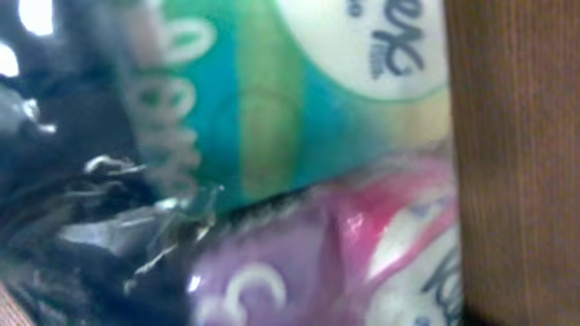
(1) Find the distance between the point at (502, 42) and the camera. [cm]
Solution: 10.1 centimeters
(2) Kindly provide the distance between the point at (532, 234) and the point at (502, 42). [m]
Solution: 0.081 meters
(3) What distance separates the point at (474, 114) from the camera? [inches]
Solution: 4.2 inches
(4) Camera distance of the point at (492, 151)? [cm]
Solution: 11.1 centimeters
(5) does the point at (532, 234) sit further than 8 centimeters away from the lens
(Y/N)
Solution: Y
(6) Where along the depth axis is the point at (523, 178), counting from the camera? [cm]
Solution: 11.5 centimeters
